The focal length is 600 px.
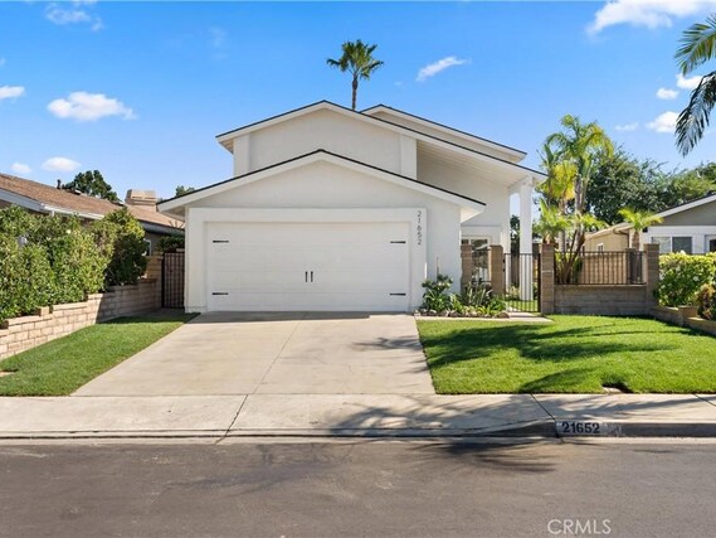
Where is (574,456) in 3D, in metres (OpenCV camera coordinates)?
(2.14, 1.86, 5.90)

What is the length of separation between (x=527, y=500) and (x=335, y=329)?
27.8 ft

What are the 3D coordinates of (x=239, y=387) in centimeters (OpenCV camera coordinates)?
(-172, 172, 880)

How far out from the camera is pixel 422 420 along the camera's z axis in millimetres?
7144

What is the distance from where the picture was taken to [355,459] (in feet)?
19.3

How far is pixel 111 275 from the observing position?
48.7 feet

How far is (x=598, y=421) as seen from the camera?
269 inches

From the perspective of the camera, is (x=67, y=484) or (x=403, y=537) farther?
(x=67, y=484)

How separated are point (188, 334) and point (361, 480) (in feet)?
26.8

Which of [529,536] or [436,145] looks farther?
[436,145]

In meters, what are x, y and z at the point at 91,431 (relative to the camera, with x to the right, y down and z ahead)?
(-3.04, 1.85, 6.93)

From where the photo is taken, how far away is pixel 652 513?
4.46 m

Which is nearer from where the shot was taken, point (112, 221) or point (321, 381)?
point (321, 381)

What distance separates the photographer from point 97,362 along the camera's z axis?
10.1m

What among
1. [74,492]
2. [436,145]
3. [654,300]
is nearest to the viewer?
[74,492]

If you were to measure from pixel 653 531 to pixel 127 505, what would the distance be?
3.92 meters

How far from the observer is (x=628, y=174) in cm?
4681

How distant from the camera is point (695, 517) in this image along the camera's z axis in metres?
4.39

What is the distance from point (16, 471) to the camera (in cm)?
566

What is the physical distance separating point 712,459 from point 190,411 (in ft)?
19.4

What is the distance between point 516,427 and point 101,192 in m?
62.3

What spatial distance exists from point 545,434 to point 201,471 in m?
3.74

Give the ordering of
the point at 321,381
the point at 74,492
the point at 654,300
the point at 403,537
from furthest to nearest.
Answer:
the point at 654,300, the point at 321,381, the point at 74,492, the point at 403,537
